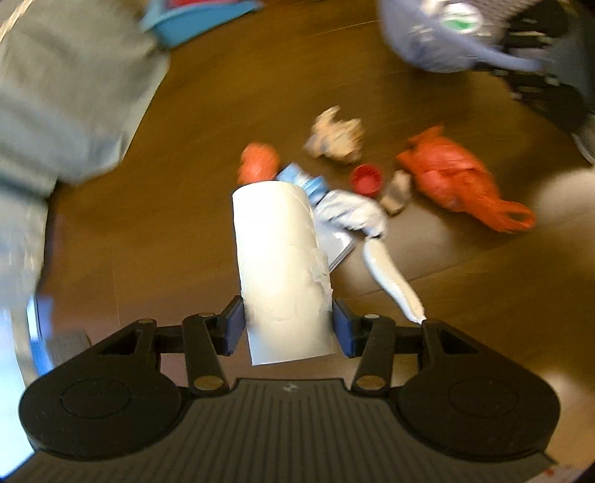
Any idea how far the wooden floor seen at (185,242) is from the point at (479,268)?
around 38.3 cm
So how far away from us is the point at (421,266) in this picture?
around 28.3 cm
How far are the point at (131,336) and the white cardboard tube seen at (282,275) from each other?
around 7.6 cm
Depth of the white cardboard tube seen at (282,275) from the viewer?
around 13.3 cm
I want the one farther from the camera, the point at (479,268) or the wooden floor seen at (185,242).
the wooden floor seen at (185,242)
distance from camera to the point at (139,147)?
around 45.2 cm
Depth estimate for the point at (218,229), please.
around 36.4 cm
